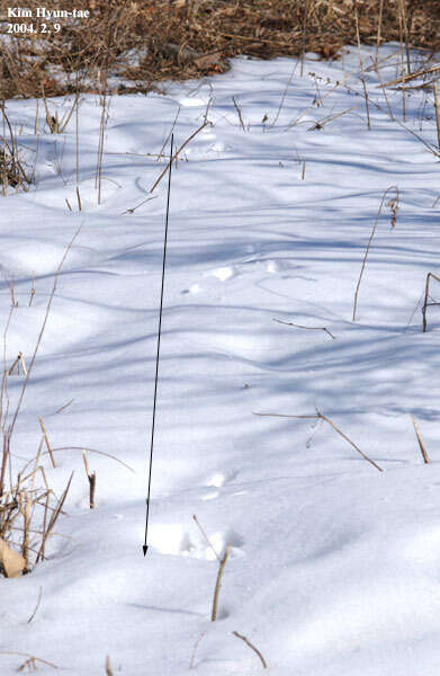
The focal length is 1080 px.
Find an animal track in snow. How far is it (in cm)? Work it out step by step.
Location: (194, 542)
Edge pixels: (149, 536), (241, 546)
Size in the image = √((241 − 149)² + (546 − 536)²) = 93 px
True size ≈ 15.8 cm
Depth = focal length × true size / size in the image = 1080 × 15.8 / 93 = 183.5 cm
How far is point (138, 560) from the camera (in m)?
1.74
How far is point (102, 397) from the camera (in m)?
2.33
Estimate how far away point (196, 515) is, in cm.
187.2
